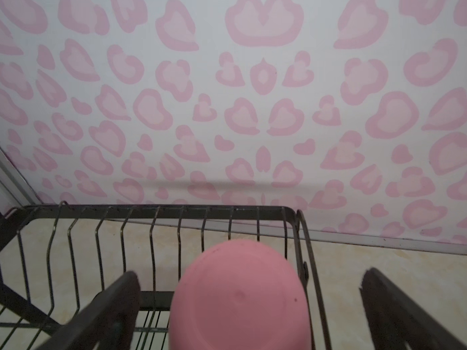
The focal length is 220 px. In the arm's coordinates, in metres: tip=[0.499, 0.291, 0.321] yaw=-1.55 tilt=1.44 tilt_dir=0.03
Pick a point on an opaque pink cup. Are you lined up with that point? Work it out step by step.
Opaque pink cup: at (240, 308)
Where the gripper would land, going straight down: (247, 292)
Offset right in the image ≈ -0.003 m
Offset up in the image ≈ -0.006 m
Image right, in the arm's axes = (cos(yaw), sin(yaw)) = (cos(-1.55), sin(-1.55)) = (0.021, -1.000)
Image up, in the arm's axes = (-sin(yaw), cos(yaw)) = (1.000, 0.021)
Move = offset right × image right + offset up × image up = -0.003 × (0.021, -1.000) + (-0.006) × (1.000, 0.021) = (-0.006, 0.003) m
Goal = tip + move = (0.499, 0.291) + (-0.006, 0.003) = (0.493, 0.294) m
Length of the move = √((-0.006)² + 0.003²) = 0.007 m
Lined up (within 0.02 m)? 0.007 < 0.02, so yes
